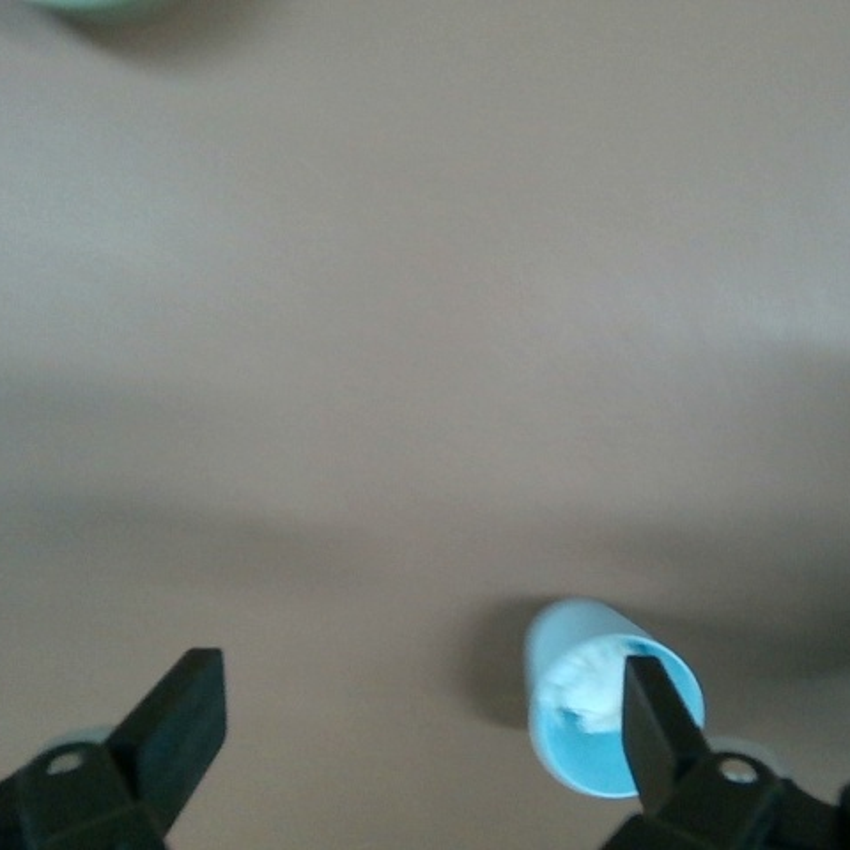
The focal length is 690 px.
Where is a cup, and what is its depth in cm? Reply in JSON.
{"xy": [581, 641], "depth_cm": 32.0}
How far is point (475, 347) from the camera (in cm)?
36.8
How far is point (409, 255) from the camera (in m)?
0.36
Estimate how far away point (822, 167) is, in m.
0.37
